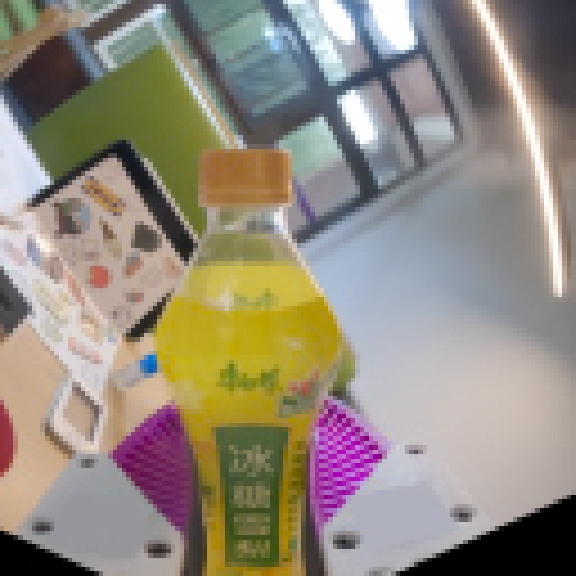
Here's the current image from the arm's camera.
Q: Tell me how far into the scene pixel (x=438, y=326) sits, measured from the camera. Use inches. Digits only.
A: 70.0
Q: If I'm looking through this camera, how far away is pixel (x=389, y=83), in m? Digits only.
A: 2.793
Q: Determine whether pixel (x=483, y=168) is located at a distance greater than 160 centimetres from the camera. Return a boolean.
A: True
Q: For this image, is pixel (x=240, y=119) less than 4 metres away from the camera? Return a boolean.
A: True
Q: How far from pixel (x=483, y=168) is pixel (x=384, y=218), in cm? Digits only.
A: 90.5
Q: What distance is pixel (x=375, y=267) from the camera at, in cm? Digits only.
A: 247.8
